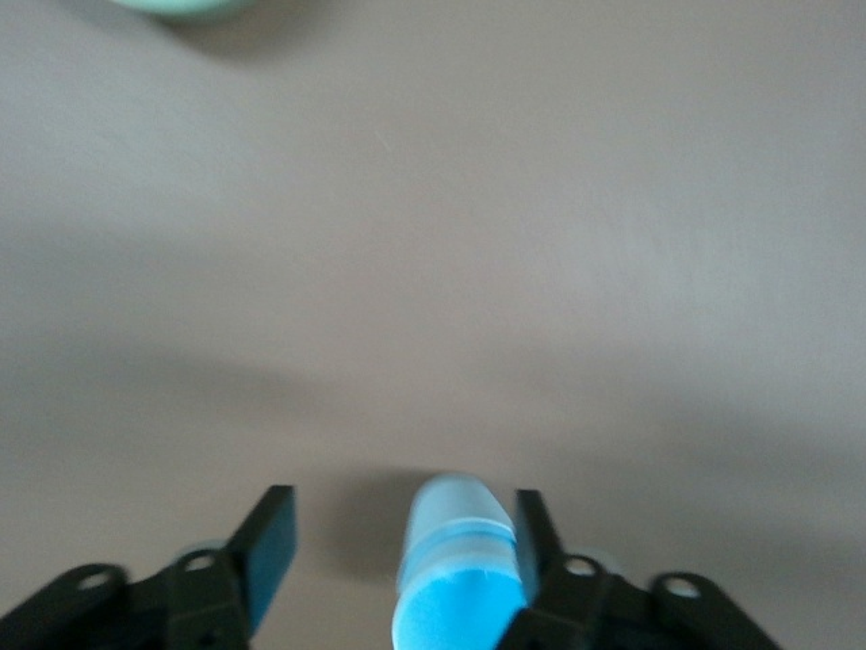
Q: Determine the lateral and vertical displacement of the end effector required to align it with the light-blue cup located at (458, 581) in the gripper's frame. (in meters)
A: 0.02 m to the right and 0.05 m down
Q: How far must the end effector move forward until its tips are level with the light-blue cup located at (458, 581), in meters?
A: around 0.06 m
